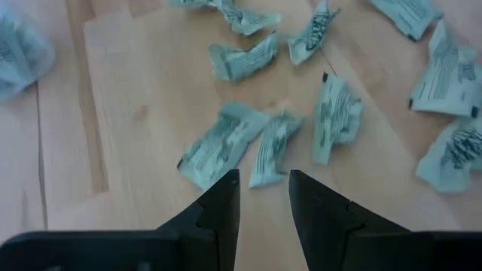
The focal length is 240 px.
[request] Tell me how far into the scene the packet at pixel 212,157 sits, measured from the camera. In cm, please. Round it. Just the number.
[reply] 15
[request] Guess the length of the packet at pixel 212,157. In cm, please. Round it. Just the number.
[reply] 6
